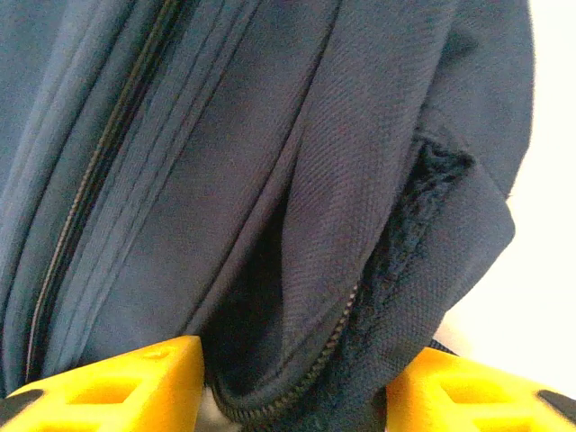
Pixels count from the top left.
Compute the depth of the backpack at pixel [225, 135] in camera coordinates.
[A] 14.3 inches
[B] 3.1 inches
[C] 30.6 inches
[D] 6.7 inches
[B] 3.1 inches
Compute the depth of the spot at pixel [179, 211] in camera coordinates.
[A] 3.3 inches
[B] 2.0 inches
[A] 3.3 inches
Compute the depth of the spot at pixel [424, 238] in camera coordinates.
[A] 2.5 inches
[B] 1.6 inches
[A] 2.5 inches
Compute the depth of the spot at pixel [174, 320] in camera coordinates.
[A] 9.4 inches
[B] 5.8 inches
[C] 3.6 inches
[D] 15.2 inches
[C] 3.6 inches
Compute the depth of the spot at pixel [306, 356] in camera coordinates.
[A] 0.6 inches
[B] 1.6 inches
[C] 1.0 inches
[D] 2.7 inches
[D] 2.7 inches
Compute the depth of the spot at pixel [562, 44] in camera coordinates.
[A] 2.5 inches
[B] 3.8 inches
[B] 3.8 inches
